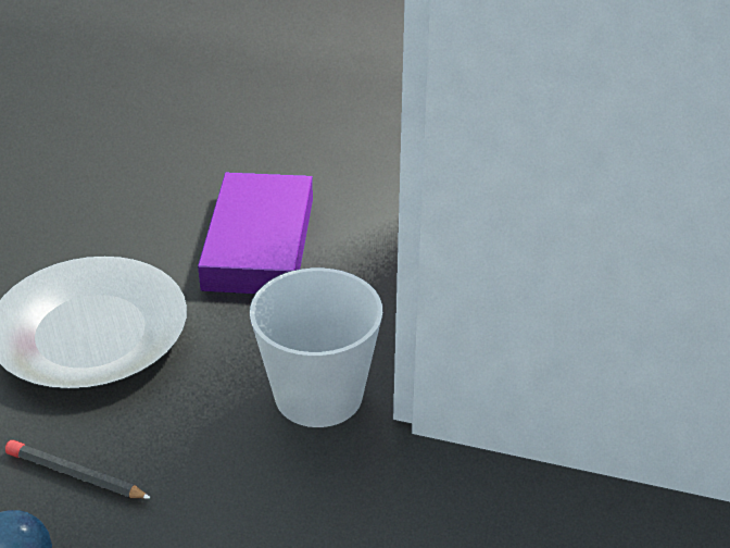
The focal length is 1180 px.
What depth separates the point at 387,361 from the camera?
0.838 m

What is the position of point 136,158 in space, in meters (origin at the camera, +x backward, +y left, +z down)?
(-1.037, 0.201, -0.102)

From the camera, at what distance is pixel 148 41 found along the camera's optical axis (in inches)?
47.26

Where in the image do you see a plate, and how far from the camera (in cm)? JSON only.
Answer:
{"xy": [86, 322], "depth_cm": 86.3}

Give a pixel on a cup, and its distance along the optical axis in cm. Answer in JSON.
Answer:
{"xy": [316, 326], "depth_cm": 81.5}

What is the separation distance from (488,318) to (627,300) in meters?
0.083

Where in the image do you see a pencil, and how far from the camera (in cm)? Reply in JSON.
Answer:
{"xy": [74, 470], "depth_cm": 74.7}

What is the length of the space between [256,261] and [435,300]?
0.216 m

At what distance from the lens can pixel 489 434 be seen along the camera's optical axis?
0.765 metres

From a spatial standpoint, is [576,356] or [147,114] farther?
[147,114]

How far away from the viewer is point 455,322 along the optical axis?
28.12 inches

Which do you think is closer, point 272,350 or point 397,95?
point 272,350

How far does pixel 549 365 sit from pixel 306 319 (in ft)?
0.590

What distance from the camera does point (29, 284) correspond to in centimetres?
88.0

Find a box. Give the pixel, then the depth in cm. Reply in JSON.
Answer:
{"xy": [255, 232], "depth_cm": 91.3}

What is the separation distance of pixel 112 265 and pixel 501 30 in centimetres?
42.0

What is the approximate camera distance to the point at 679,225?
2.064 ft

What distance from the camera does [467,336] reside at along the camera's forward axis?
71.9cm

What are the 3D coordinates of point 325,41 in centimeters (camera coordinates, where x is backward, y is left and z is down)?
(-120.0, 4.0, -23.5)

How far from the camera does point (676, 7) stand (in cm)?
55.6
